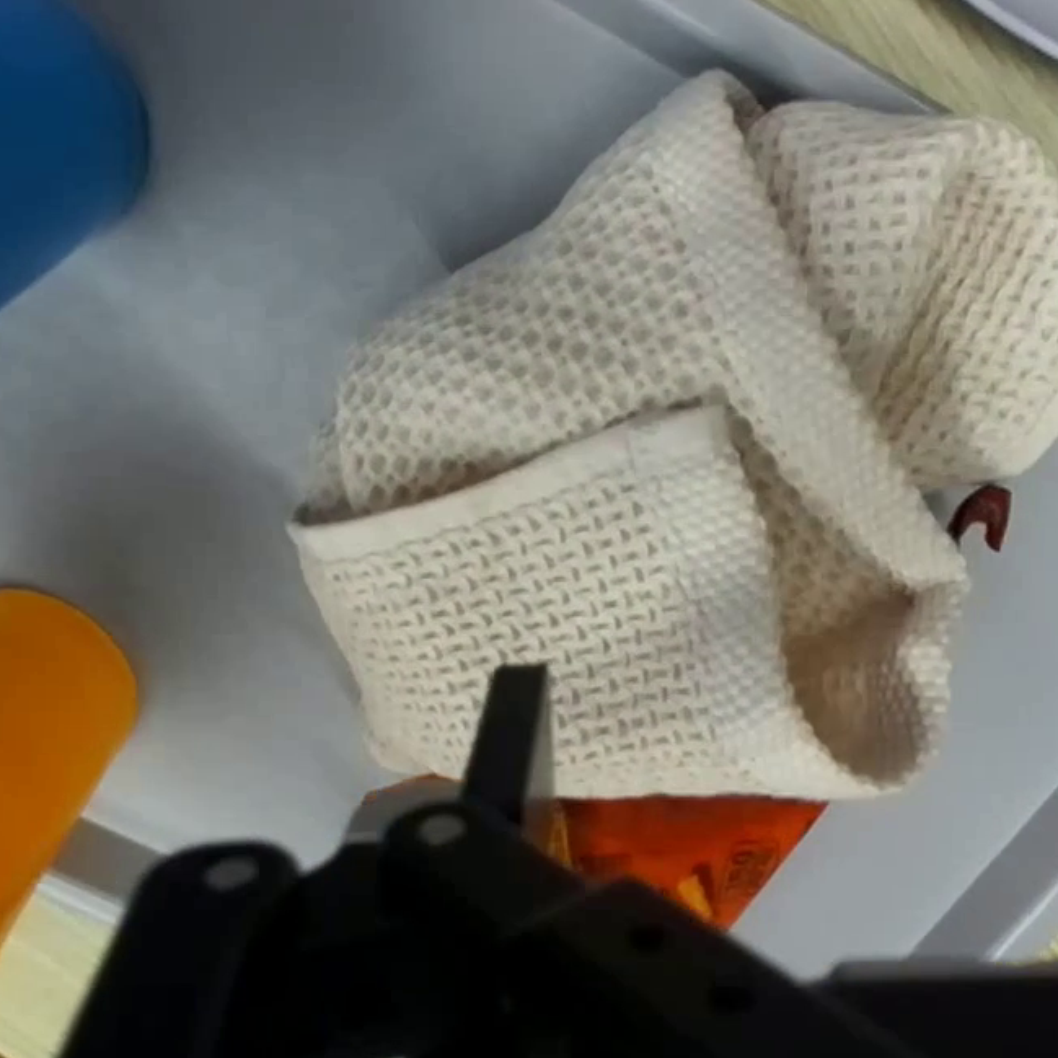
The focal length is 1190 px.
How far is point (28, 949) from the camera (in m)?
0.387
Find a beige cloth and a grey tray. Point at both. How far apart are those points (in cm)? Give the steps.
Beige cloth: pixel (778, 341), depth ≈ 20.9 cm
Grey tray: pixel (387, 124), depth ≈ 25.7 cm
Gap in the image plane ≈ 9.7 cm
Depth gap = 25.7 - 20.9 = 4.8 cm
Distance = sqrt(gap in the image plane^2 + depth gap^2) = sqrt(9.7^2 + 4.8^2) = 10.8 cm
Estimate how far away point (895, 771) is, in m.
0.219
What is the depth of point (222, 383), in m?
0.288
